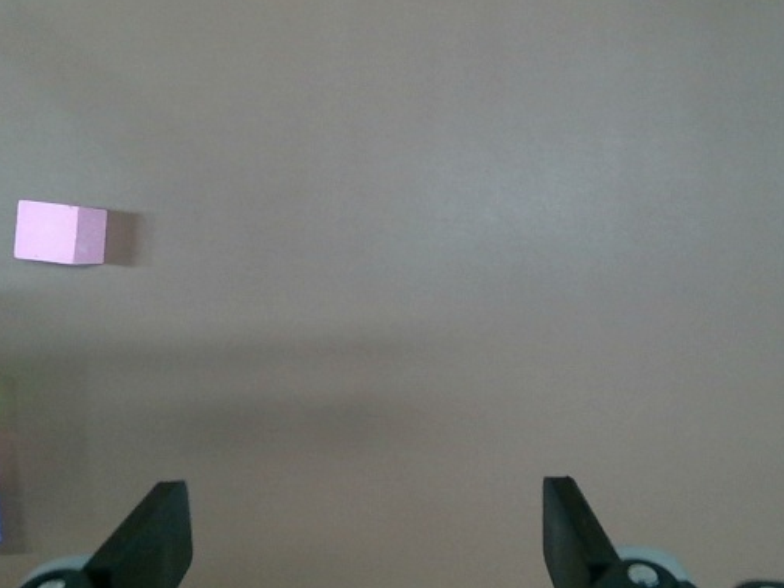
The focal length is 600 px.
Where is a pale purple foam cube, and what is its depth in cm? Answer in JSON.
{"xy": [56, 233], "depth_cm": 60.4}
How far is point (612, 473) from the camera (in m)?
0.65
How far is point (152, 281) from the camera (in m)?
0.66
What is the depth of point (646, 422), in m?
0.65
